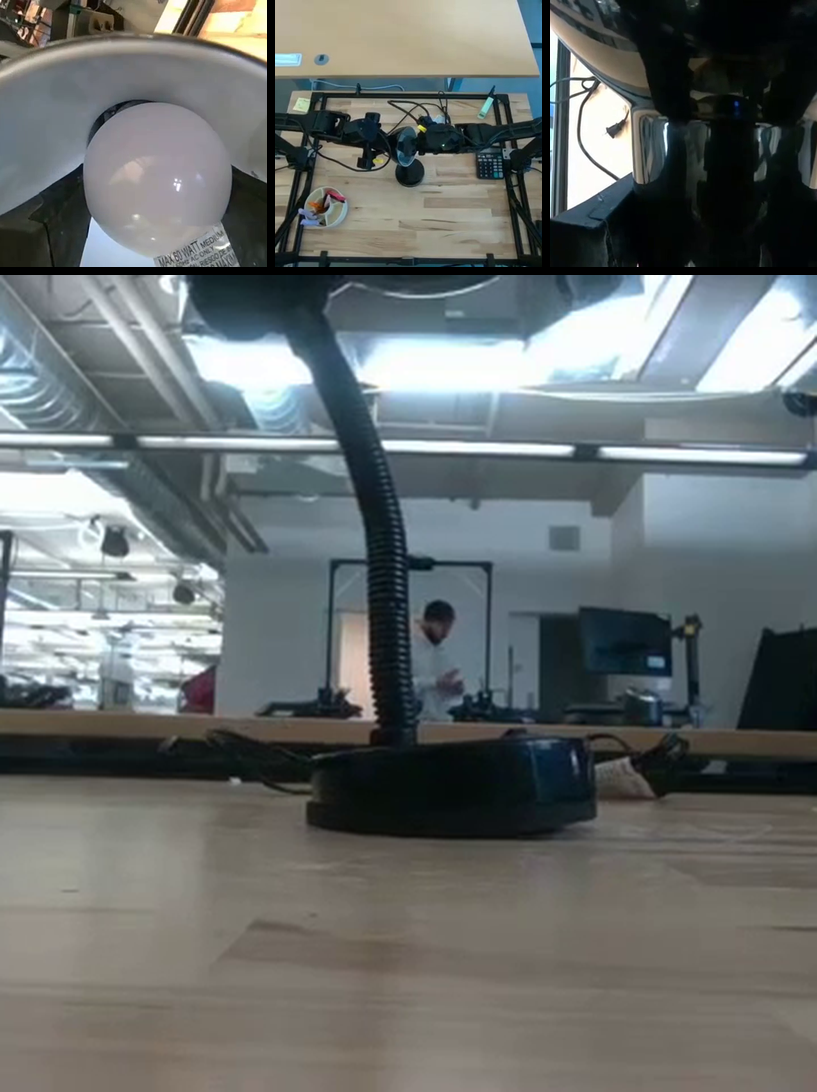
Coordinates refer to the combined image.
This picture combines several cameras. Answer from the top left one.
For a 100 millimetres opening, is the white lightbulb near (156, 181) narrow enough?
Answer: yes
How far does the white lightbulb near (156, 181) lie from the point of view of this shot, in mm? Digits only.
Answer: 74
